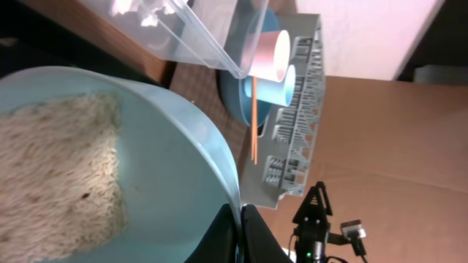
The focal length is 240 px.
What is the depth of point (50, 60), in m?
0.163
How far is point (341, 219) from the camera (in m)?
0.968
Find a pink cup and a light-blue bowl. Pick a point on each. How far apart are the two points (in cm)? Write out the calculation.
Pink cup: at (270, 63), depth: about 33.6 cm
Light-blue bowl: at (178, 164), depth: about 12.6 cm
Offset in the image plane: about 14.0 cm
Depth offset = 33.6 - 12.6 = 21.0 cm
Total distance = sqrt(offset in the image plane^2 + depth offset^2) = sqrt(14.0^2 + 21.0^2) = 25.2 cm
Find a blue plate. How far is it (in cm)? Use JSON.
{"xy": [238, 102], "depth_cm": 35.4}
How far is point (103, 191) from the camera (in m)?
0.138
